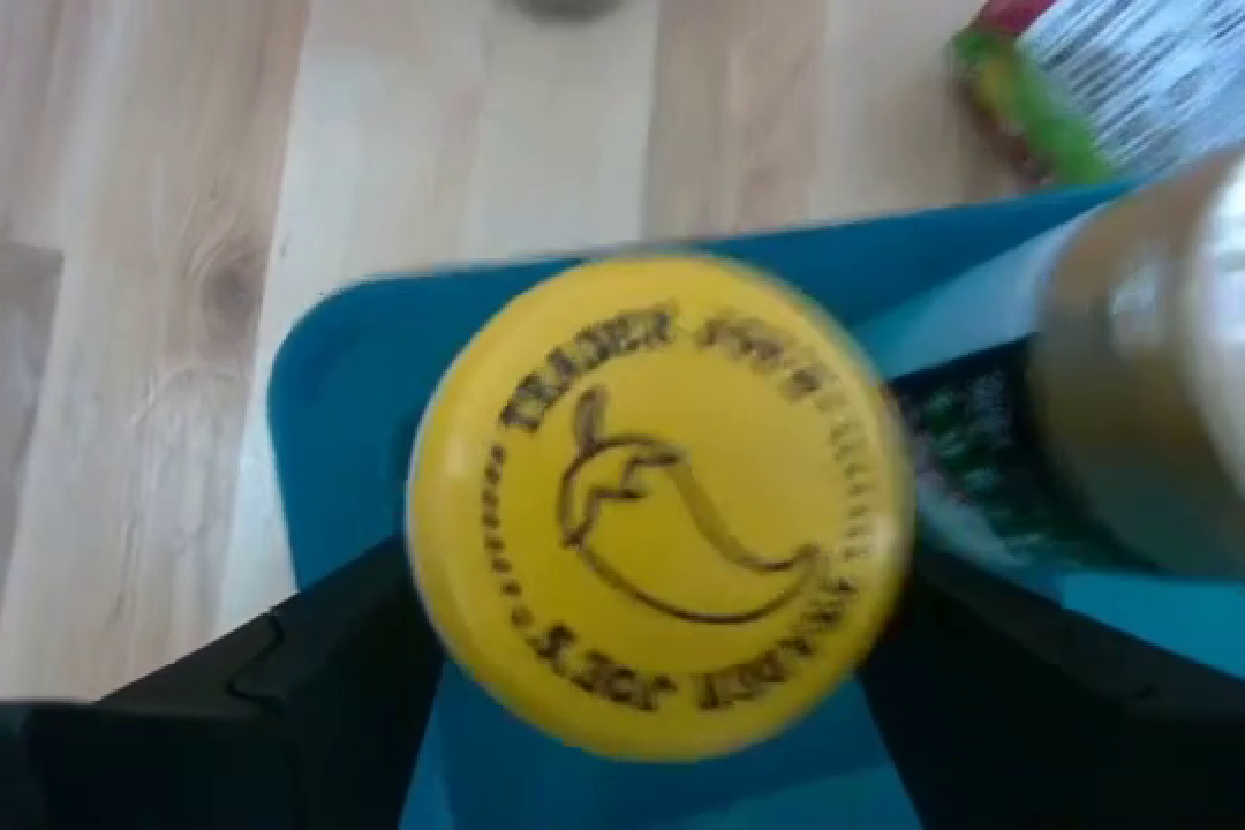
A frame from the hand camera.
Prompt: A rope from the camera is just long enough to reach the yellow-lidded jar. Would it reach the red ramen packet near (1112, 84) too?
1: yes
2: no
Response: 2

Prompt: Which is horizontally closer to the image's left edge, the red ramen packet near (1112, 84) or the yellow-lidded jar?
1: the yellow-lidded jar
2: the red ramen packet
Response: 1

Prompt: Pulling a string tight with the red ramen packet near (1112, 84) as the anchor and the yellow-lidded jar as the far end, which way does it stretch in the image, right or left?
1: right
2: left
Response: 2

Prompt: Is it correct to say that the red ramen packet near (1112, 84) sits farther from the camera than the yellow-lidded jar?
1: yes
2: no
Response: 1

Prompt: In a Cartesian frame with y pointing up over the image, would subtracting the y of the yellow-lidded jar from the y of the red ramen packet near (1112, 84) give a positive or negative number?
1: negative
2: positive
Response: 2

